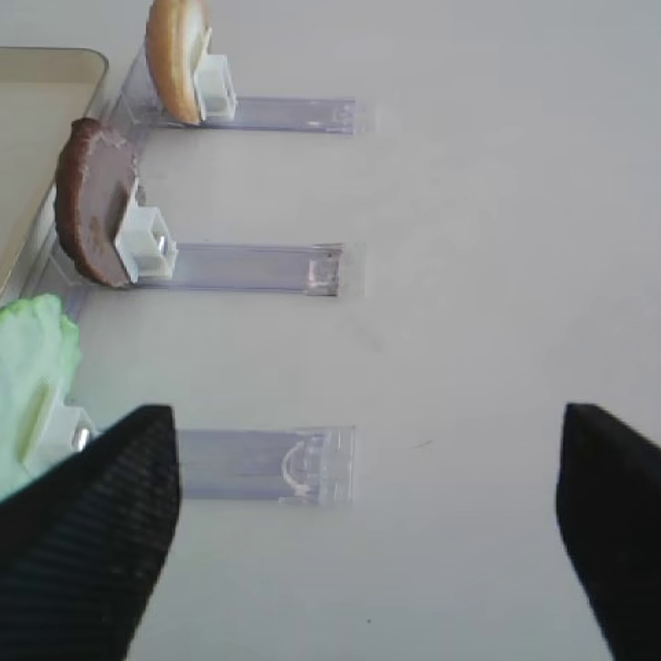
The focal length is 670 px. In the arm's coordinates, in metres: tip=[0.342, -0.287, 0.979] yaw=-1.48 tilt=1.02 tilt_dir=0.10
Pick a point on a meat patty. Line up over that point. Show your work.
Meat patty: pixel (94, 203)
Going straight down, the gripper lands at: (377, 658)
Error right in the image: about -0.143 m
Error up in the image: about 0.199 m
Image right, in the arm's axes = (cos(yaw), sin(yaw)) = (cos(-1.48), sin(-1.48)) = (0.091, -0.996)
Image up, in the arm's axes = (-sin(yaw), cos(yaw)) = (0.996, 0.091)
Move = error right * image right + error up * image up = -0.143 * (0.091, -0.996) + 0.199 * (0.996, 0.091) = (0.185, 0.161) m
Target = tip + move = (0.342, -0.287) + (0.185, 0.161) = (0.527, -0.126) m
Distance to move = sqrt(0.185^2 + 0.161^2) = 0.245 m
Lined up before moving (within 0.02 m)? 0.245 >= 0.02, so no
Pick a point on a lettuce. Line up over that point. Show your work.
Lettuce: pixel (8, 408)
Going straight down, the gripper lands at: (377, 658)
Error right in the image: about -0.145 m
Error up in the image: about 0.079 m
Image right, in the arm's axes = (cos(yaw), sin(yaw)) = (cos(-1.48), sin(-1.48)) = (0.091, -0.996)
Image up, in the arm's axes = (-sin(yaw), cos(yaw)) = (0.996, 0.091)
Move = error right * image right + error up * image up = -0.145 * (0.091, -0.996) + 0.079 * (0.996, 0.091) = (0.065, 0.152) m
Target = tip + move = (0.342, -0.287) + (0.065, 0.152) = (0.407, -0.135) m
Distance to move = sqrt(0.065^2 + 0.152^2) = 0.165 m
Lined up before moving (within 0.02 m)? 0.165 >= 0.02, so no
